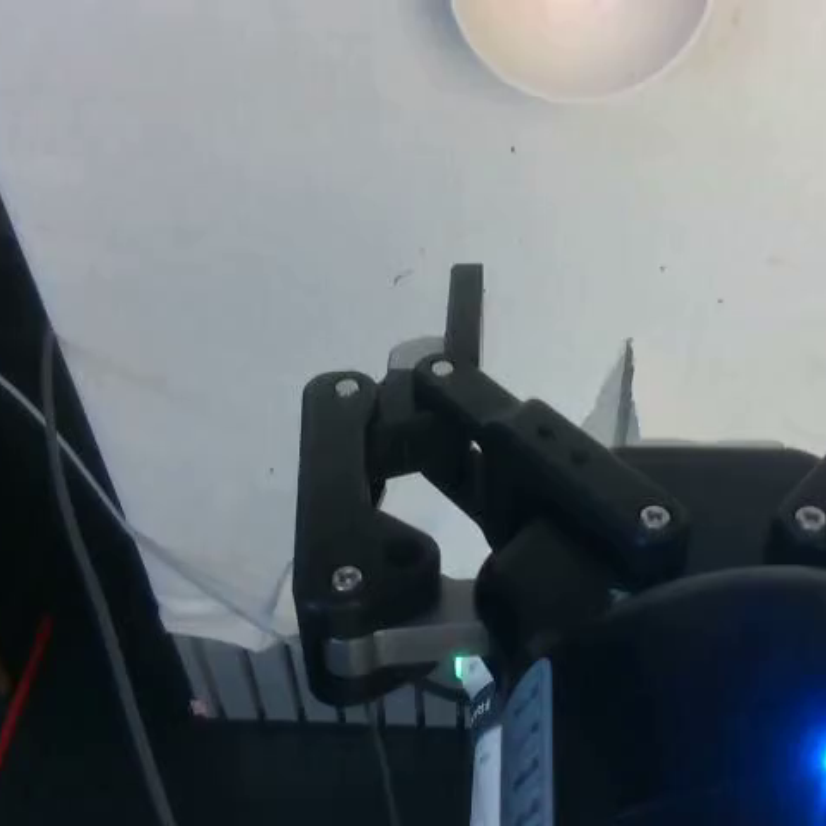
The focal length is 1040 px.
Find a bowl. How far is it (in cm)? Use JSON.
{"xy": [582, 43], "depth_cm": 51.1}
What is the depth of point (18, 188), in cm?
61.3
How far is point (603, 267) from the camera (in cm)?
64.0
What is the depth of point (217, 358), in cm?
70.7
